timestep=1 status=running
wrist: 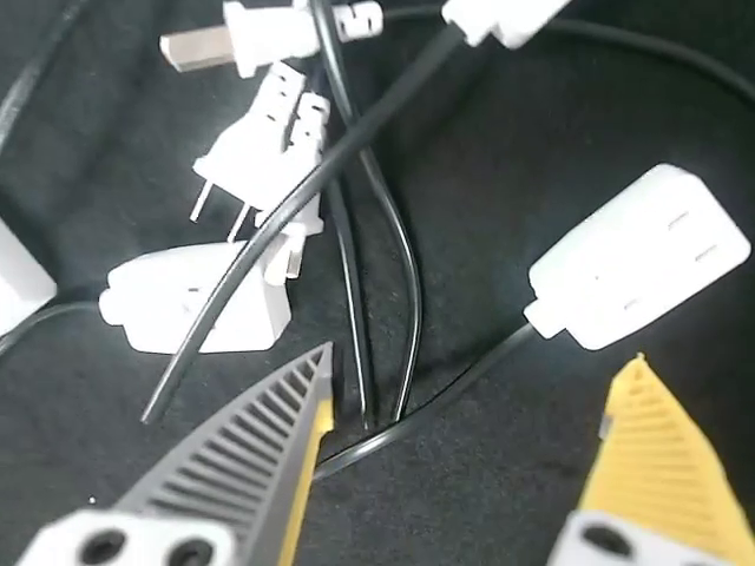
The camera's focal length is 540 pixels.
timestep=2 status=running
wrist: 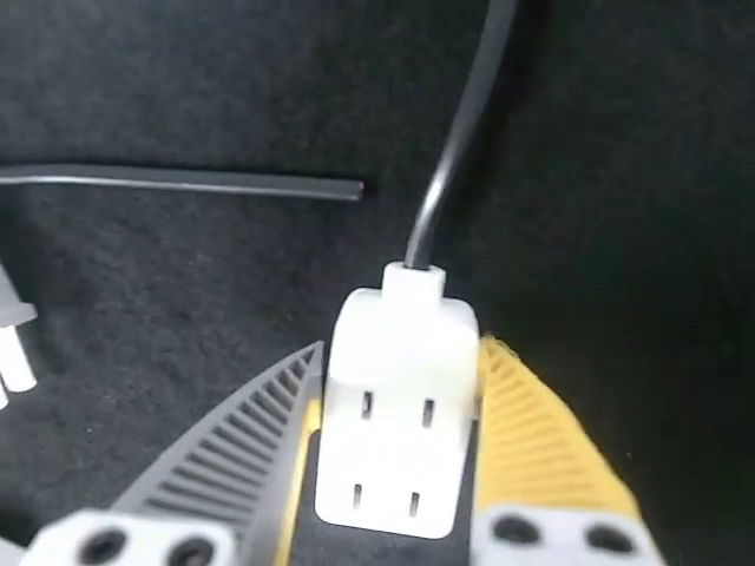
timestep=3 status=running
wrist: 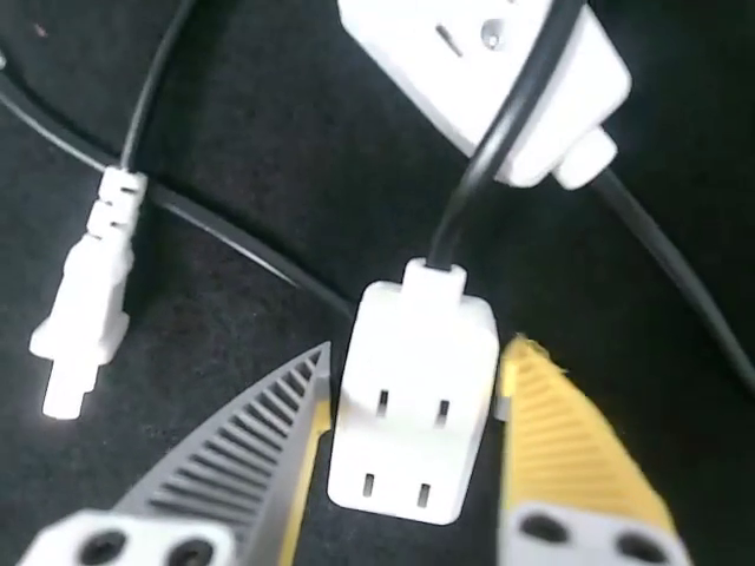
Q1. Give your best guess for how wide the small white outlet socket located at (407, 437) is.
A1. 2.9 cm.

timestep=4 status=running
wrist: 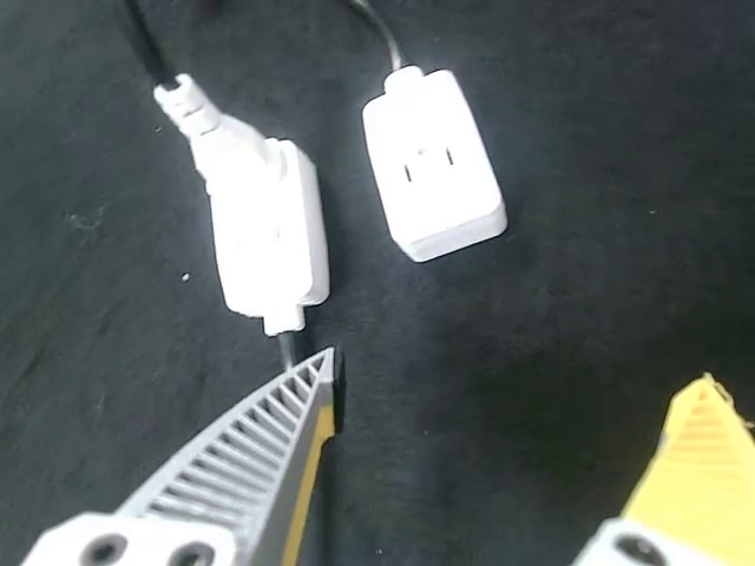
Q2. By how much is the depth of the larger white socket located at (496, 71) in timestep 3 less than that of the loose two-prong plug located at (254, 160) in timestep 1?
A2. 5.5 cm.

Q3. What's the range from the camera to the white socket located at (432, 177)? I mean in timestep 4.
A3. 14.6 cm.

